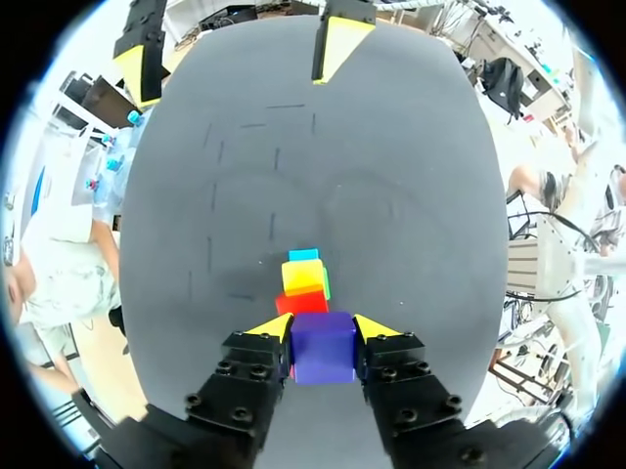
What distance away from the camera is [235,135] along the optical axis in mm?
250

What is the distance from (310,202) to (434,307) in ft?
0.706

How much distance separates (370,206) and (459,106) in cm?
29.4

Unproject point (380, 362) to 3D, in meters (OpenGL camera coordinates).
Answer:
(0.022, -0.047, -0.066)

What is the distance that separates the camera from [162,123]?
0.823ft

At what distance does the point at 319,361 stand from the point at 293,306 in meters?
0.042

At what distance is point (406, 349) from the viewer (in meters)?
0.067

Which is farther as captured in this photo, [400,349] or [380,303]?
[380,303]

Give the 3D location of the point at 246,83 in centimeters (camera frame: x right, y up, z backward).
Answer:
(-12.8, 26.4, -25.9)

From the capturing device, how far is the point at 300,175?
0.247 meters

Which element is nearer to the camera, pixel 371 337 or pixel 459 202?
pixel 371 337

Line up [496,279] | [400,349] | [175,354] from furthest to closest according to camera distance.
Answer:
1. [496,279]
2. [175,354]
3. [400,349]

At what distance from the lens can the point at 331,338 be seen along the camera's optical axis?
88 mm

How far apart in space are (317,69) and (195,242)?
25.0 cm

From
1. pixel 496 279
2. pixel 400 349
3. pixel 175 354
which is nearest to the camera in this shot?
pixel 400 349

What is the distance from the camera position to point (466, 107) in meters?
0.268

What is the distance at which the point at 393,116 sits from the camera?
10.16 inches

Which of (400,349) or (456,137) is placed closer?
(400,349)

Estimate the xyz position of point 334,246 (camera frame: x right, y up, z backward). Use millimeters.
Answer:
(14, -9, -242)

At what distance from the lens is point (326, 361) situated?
0.088 m

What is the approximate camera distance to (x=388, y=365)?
0.065 meters

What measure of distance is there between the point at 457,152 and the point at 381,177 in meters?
0.151

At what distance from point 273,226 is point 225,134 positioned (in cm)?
16.2
